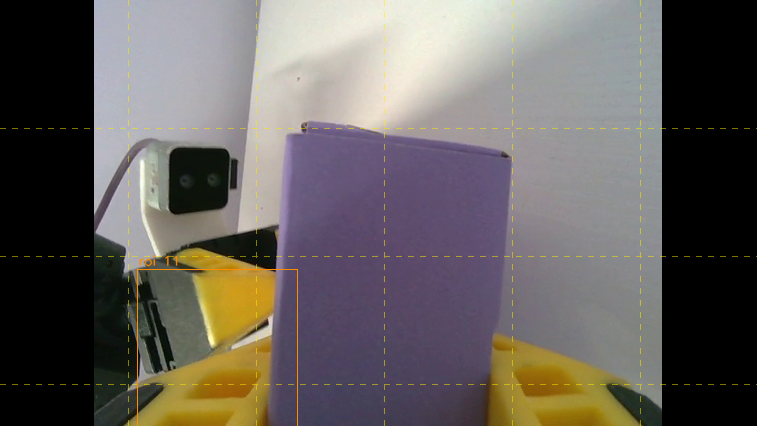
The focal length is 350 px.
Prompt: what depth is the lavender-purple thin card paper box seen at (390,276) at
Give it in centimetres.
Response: I'd estimate 6.2 cm.

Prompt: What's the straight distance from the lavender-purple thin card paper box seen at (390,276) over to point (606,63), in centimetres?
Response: Around 9.8 cm, point to point.

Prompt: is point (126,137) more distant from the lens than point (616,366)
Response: yes

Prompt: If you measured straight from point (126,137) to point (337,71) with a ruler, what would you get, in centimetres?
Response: Estimated: 45.6 cm.

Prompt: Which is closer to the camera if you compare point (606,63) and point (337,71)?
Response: It looks like point (606,63) is nearer.

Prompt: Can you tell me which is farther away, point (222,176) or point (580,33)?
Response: Point (222,176) is further.

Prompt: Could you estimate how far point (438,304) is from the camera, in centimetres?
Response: Roughly 6.3 cm.

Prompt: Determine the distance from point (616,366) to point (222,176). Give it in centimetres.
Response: It's about 23.2 cm.

